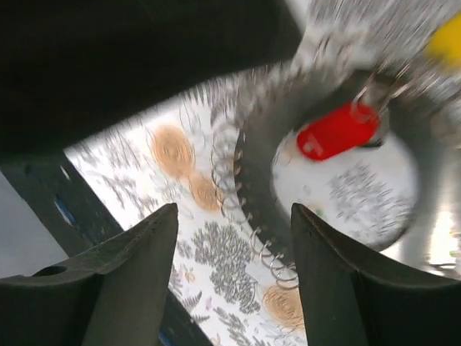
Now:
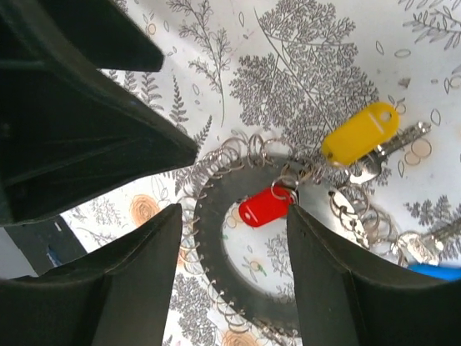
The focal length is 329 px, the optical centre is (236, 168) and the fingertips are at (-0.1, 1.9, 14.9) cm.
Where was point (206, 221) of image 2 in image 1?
[251, 157]
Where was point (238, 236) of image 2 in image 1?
[293, 174]
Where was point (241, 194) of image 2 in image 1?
[301, 121]
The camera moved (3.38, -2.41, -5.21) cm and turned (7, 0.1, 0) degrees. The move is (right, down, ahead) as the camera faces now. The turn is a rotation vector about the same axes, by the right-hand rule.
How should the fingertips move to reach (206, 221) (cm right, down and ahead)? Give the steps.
Same point in image 1: (251, 157)
Lens distortion: small
Without the rotation = (251, 157) rotated by (-7, -0.1, 0) degrees = (250, 197)
Parallax in x = 250 − 206 = 44 px
Pixels from centre = 250 − 236 = 14 px
Depth = (focal length × move right − pixels from centre × move ahead) ÷ parallax = (329 × 3.38 − 14 × (-5.21)) ÷ 44 = (1112.02 − (-72.94)) ÷ 44 = 1184.96 ÷ 44 = 26.9 cm
Right of the camera = (x − centre x) × depth ÷ focal length = (206 − 236) × 26.9 ÷ 329 = -2.5 cm
Down from the camera = (y − centre y) × depth ÷ focal length = (221 − 168) × 26.9 ÷ 329 = 4.3 cm
Offset = (right, down, depth) − fingertips = (-2.5, 4.3, 26.9) − (-0.1, 1.9, 14.9) = (-2.4, 2.4, 12.0) cm
Between the fingers? no
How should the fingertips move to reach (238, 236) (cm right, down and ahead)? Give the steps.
Same point in image 1: (293, 174)
Lens distortion: small
Without the rotation = (293, 174) rotated by (-7, -0.1, 0) degrees = (293, 214)
Parallax in x = 293 − 238 = 55 px
Pixels from centre = 293 − 236 = 57 px
Depth = (focal length × move right − pixels from centre × move ahead) ÷ parallax = (329 × 3.38 − 57 × (-5.21)) ÷ 55 = (1112.02 − (-296.97)) ÷ 55 = 1408.99 ÷ 55 = 25.6 cm
Right of the camera = (x − centre x) × depth ÷ focal length = (238 − 236) × 25.6 ÷ 329 = 0.2 cm
Down from the camera = (y − centre y) × depth ÷ focal length = (236 − 168) × 25.6 ÷ 329 = 5.3 cm
Offset = (right, down, depth) − fingertips = (0.2, 5.3, 25.6) − (-0.1, 1.9, 14.9) = (0.3, 3.4, 10.7) cm
Between the fingers? no
